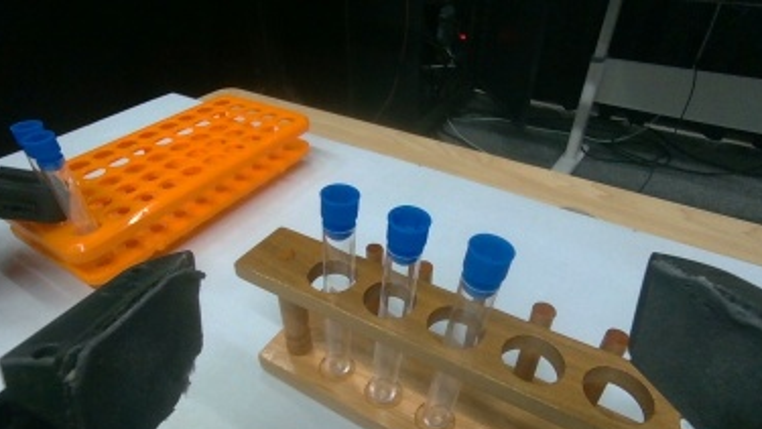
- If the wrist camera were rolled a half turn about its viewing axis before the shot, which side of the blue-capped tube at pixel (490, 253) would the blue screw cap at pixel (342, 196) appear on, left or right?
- Right.
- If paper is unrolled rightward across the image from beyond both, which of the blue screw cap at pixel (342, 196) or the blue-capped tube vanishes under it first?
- The blue screw cap.
